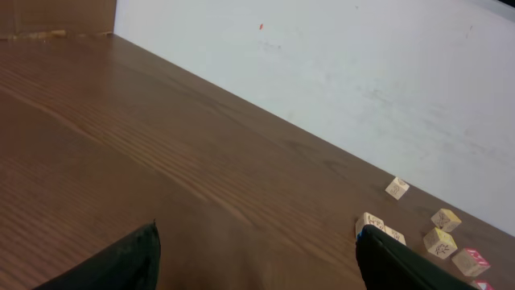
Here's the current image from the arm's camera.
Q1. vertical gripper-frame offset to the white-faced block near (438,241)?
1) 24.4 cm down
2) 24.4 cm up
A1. 1) 24.4 cm down

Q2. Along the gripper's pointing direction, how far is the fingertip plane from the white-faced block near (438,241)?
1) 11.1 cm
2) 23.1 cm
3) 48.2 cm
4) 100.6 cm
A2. 2) 23.1 cm

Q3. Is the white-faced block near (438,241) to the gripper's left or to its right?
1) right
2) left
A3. 1) right

